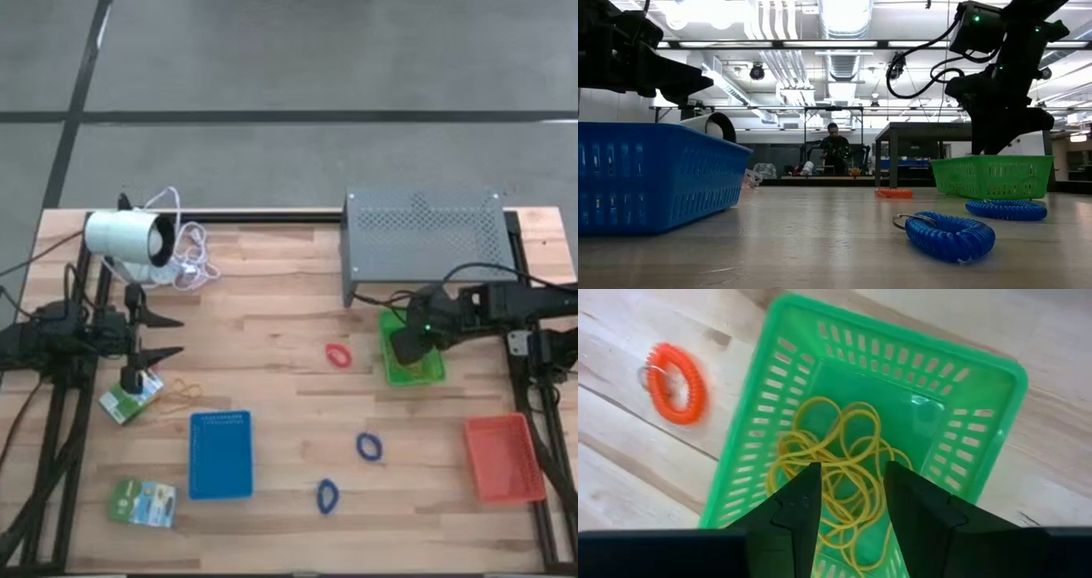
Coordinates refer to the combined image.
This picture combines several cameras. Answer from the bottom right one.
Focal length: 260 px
Query: What's the forward offset of the green tray located at [900, 341] from the fingertips along the tool axis in cm?
Result: 2.2
Query: Horizontally speaking, is the green tray located at [900, 341] right of the tool tip? Reply YES or NO.
Result: YES
